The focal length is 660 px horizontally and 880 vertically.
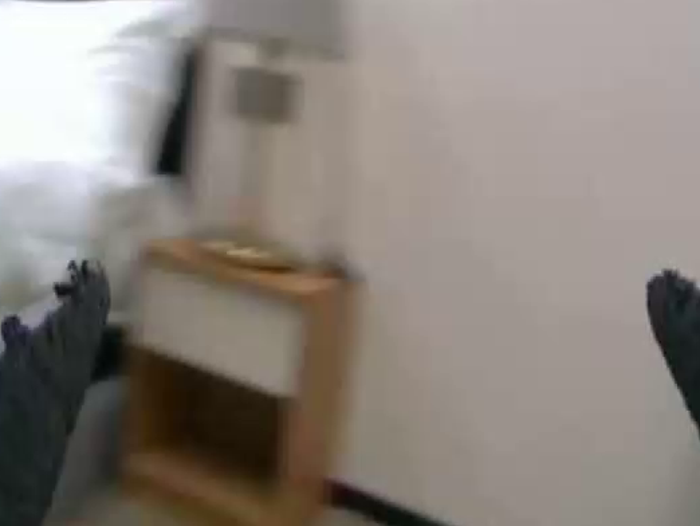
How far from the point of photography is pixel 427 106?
1.509 m

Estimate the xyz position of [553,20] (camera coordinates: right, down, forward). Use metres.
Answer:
(0.427, -0.383, 1.409)

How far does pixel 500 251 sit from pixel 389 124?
1.111 ft

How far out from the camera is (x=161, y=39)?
1598 mm

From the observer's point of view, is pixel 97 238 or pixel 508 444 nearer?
pixel 97 238

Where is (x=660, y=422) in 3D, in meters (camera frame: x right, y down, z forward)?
(0.639, 0.247, 1.360)

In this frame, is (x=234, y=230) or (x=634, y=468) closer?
(x=634, y=468)

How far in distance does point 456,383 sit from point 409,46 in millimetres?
589

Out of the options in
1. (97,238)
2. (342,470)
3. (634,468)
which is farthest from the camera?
(342,470)

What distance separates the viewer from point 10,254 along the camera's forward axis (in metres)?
1.049

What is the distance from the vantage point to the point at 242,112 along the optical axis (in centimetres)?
166.3

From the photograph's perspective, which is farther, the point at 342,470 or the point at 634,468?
the point at 342,470

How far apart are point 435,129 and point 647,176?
448mm

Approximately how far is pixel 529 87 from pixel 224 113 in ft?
2.458

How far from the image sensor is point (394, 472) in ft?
5.090

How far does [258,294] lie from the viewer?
1.277m

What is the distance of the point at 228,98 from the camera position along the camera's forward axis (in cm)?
167.4

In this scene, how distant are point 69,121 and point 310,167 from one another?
55.8 centimetres

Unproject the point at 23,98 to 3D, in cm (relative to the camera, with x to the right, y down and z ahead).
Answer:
(-72.9, -27.5, 143.4)

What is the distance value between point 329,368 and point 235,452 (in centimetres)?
30.5

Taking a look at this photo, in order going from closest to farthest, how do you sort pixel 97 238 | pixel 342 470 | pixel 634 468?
1. pixel 97 238
2. pixel 634 468
3. pixel 342 470

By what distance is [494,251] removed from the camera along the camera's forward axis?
146.7 centimetres

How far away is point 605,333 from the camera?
1.392m
